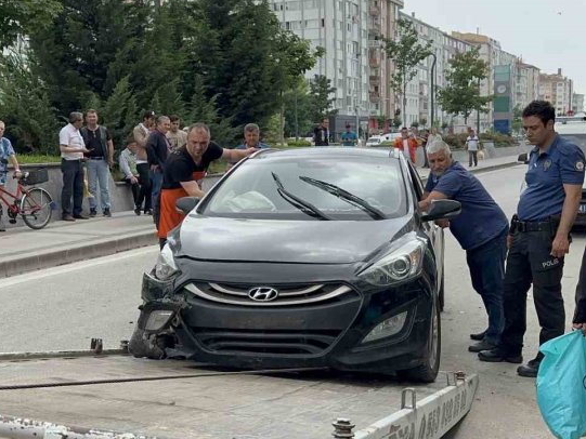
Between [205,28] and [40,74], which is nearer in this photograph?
[40,74]

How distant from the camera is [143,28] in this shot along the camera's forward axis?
2260 centimetres

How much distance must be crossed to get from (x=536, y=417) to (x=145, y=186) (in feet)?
41.3

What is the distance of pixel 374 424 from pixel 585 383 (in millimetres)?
1219

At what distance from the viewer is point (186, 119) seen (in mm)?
24154

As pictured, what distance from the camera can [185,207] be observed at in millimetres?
6786

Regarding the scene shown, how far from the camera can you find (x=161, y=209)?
26.8 ft

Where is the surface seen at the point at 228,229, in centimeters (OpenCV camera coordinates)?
(-43, 7, 589)

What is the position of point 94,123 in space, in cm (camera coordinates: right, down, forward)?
(-368, -178, 1666)

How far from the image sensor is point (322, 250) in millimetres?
5358

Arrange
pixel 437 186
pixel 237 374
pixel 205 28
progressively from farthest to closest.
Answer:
pixel 205 28 > pixel 437 186 > pixel 237 374

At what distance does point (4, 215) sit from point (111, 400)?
1204 cm

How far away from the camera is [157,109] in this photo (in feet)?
71.1

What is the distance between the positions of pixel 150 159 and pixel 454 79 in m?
62.4

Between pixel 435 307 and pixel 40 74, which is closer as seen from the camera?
pixel 435 307

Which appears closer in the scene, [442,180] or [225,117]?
[442,180]

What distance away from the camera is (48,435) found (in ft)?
9.61

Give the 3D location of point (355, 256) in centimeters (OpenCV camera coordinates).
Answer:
(37, 22, 531)

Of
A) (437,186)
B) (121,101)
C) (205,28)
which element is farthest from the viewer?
(205,28)

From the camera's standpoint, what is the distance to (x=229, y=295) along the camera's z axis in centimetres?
518

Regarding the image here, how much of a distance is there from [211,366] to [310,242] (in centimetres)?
94

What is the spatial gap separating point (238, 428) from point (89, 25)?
1947 centimetres

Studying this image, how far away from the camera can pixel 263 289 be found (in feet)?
16.8
